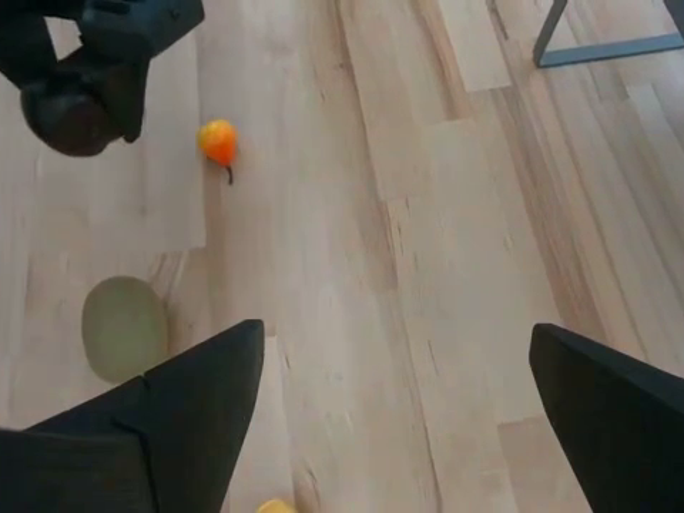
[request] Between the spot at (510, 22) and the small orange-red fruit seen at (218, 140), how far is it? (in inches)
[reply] 11.5 in
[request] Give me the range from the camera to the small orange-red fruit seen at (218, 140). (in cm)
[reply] 36.5 cm
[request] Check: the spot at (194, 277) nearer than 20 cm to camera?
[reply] No
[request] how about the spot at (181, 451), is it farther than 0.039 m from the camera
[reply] Yes
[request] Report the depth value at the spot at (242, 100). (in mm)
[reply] 410 mm
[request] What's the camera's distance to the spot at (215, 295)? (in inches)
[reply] 13.7 in
